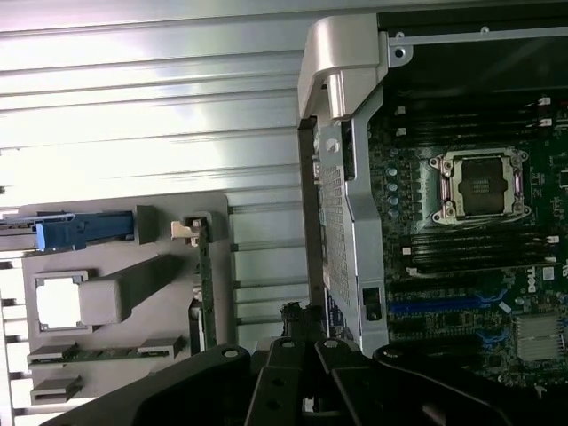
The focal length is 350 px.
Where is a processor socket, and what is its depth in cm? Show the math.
Position in the image: (480, 179)
Opposite edges: (440, 188), (522, 184)
Size in pixels = sqrt((522 - 440)^2 + (188 - 184)^2) = 82 px
True size: about 8.4 cm
Depth = focal length * true size / size in pixels = 350 * 8.4 / 82 = 35.9 cm
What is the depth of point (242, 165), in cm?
36.7
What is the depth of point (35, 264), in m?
0.36
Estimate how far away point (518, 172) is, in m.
0.35
